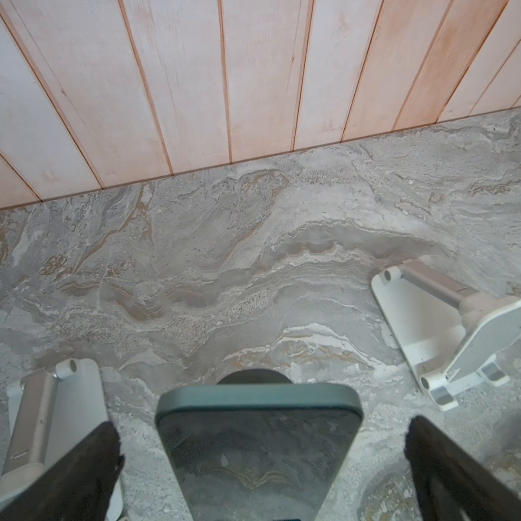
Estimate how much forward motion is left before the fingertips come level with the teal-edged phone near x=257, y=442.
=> The approach depth from the fingertips to the teal-edged phone near x=257, y=442 is about 0.7 cm.
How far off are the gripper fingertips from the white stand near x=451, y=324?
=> The white stand near x=451, y=324 is located 24.6 cm from the end effector's fingertips.
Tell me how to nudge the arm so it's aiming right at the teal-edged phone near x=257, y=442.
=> To point right at the teal-edged phone near x=257, y=442, I need to shift 0.1 cm to the left and 1.2 cm down.
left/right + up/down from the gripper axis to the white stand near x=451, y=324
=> The alignment correction needed for the white stand near x=451, y=324 in the gripper's frame is 17.7 cm to the right and 7.5 cm down.
